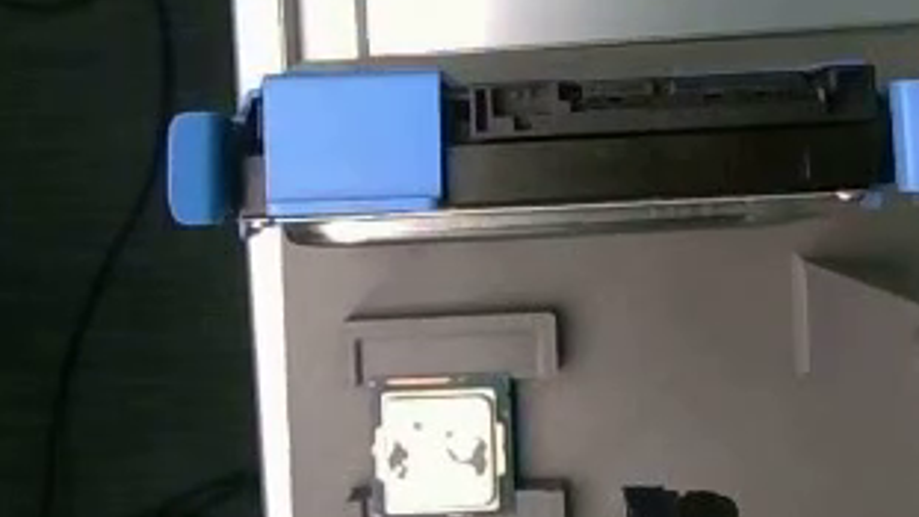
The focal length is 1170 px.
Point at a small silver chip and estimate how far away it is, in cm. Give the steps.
Position in the image: (444, 465)
Endpoints: (373, 447), (509, 447)
Size in the image = 509 − 373 = 136 px
Actual size ≈ 3.5 cm
Distance from the camera = focal length × actual size / size in the image = 1170 × 3.5 / 136 = 30.1 cm
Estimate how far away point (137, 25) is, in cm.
112.4
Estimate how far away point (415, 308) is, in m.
0.318
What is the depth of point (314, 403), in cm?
31.7
